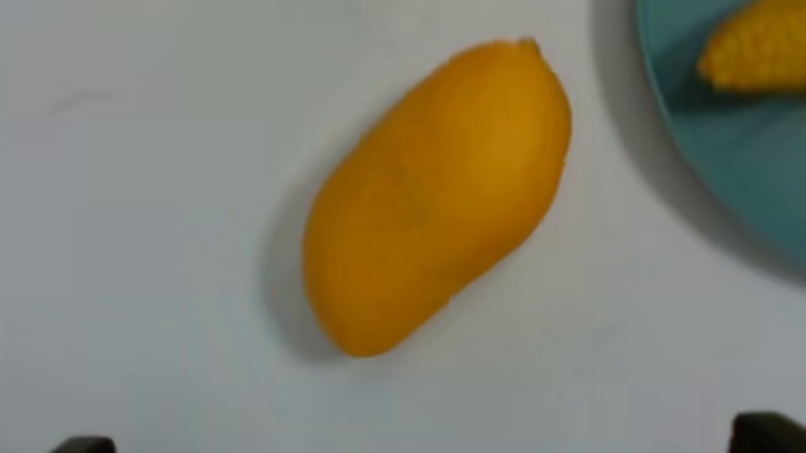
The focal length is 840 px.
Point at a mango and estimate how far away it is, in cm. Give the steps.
Position in the image: (448, 186)
Edges: (308, 295), (562, 88)
Span in pixels = √((562 - 308)² + (295 - 88)²) = 328 px
Physical span ≈ 11.8 cm
Depth = focal length · physical span / span in pixels = 840 · 11.8 / 328 = 30.2 cm
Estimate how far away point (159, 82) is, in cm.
36.2
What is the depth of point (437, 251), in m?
0.29
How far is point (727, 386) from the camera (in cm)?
33.3
